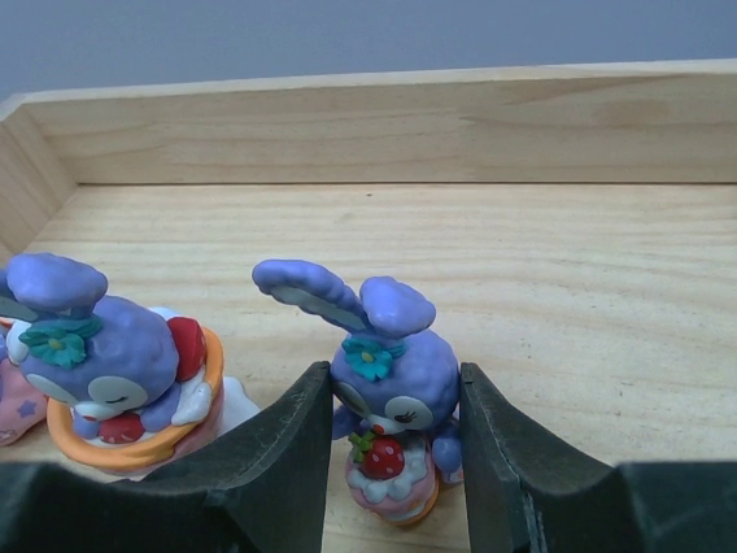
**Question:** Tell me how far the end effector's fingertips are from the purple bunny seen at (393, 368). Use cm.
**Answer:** 2.0 centimeters

